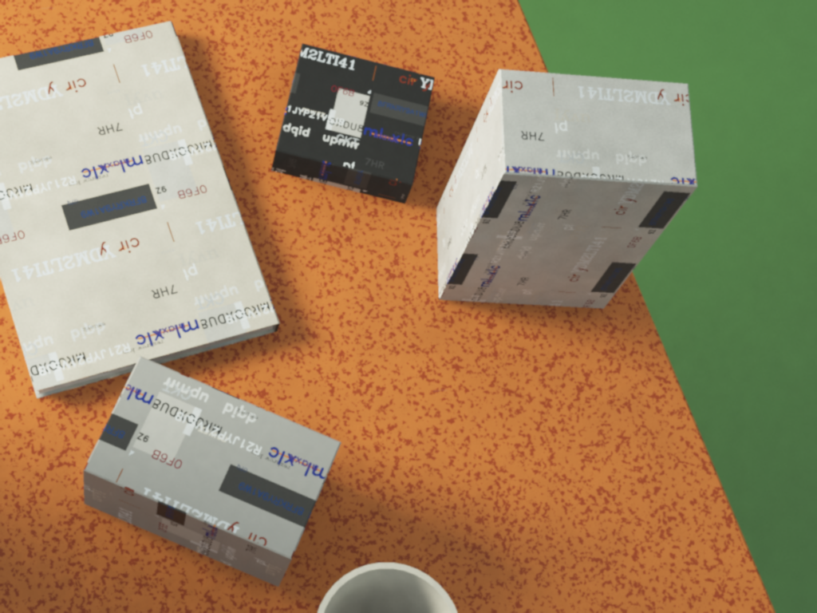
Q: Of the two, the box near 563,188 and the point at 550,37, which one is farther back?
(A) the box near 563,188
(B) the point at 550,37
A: B
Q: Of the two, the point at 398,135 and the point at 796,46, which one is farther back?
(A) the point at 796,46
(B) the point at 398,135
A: A
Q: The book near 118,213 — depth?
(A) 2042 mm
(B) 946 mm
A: B
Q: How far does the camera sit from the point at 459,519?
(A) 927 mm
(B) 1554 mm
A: A
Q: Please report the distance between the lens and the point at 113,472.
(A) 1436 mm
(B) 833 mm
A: B
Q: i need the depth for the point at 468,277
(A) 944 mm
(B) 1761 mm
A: A
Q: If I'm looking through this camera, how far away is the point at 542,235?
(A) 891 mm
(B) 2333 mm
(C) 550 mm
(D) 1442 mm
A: A
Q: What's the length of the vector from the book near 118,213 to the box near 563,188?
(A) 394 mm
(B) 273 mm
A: B
